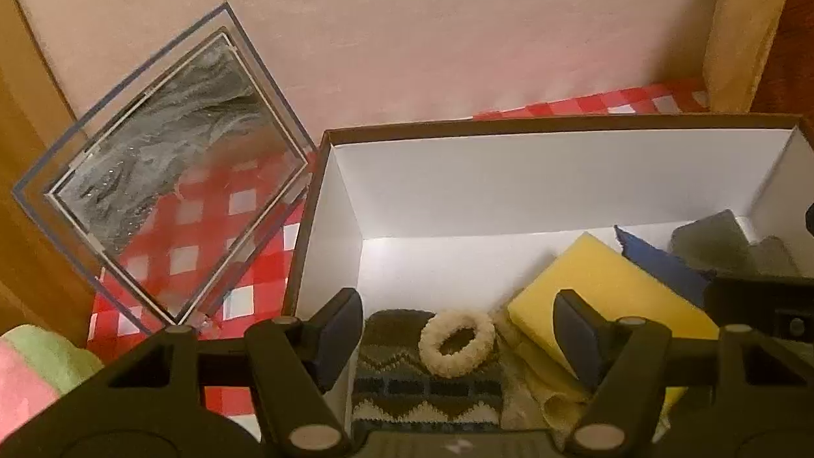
(1) Say the depth of the box seen at (449, 214).
Solution: 36 cm
(2) Report the depth value at the yellow sponge seen at (590, 267).
Solution: 28 cm
(3) What's the actual width across the fluffy cream scrunchie seen at (456, 364)?
Solution: 5 cm
(4) Depth reading at the fluffy cream scrunchie seen at (456, 364)?
Solution: 27 cm
